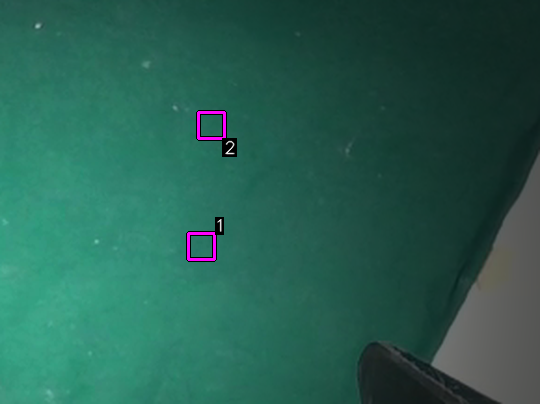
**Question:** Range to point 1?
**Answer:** approximately 26.6 cm

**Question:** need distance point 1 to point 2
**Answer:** approximately 4.6 cm

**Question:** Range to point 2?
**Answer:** approximately 24.6 cm

